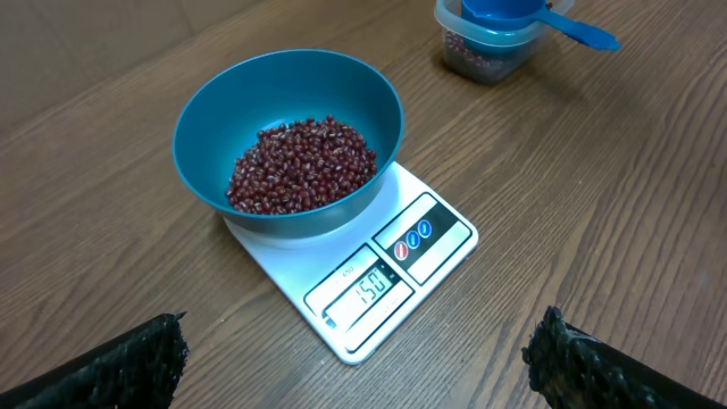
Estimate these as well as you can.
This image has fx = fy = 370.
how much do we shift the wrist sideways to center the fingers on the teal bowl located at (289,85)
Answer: 6.9 cm left.
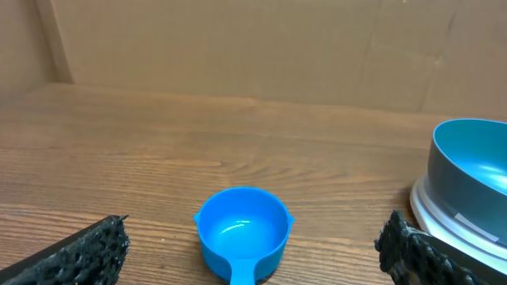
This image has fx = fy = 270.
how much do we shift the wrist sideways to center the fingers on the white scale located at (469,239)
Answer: 20.5 cm right.
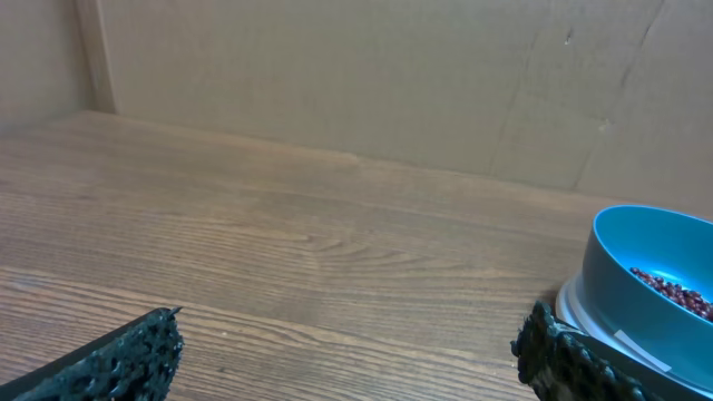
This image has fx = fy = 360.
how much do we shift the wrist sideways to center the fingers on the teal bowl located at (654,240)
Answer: 28.3 cm right.
